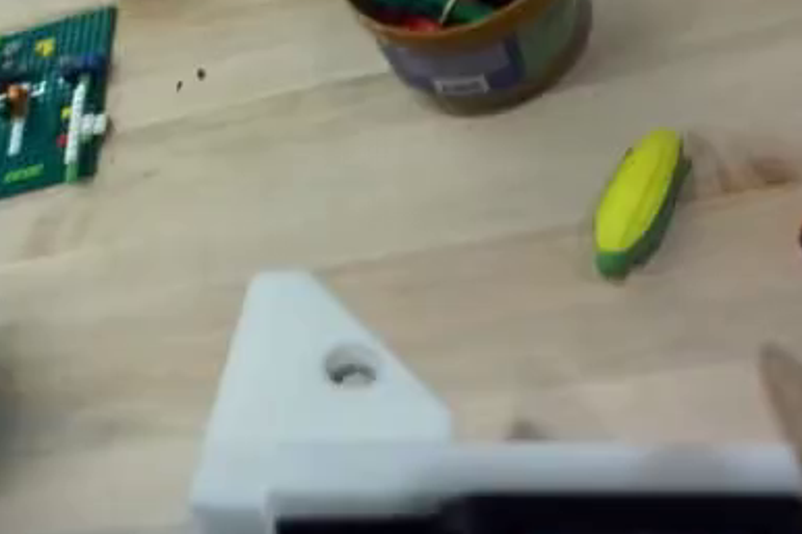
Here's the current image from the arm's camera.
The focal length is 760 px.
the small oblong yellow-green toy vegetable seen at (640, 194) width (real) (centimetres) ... 4
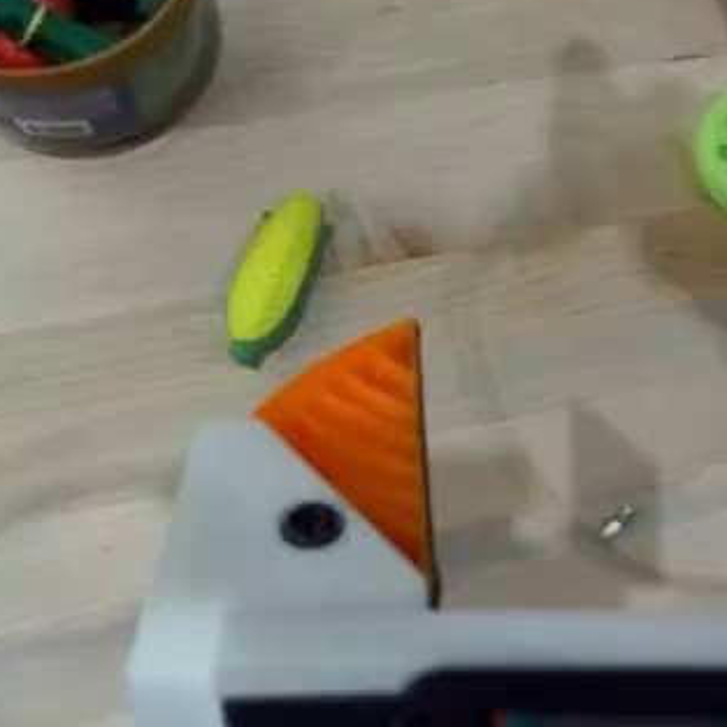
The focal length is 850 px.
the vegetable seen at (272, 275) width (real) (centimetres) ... 4
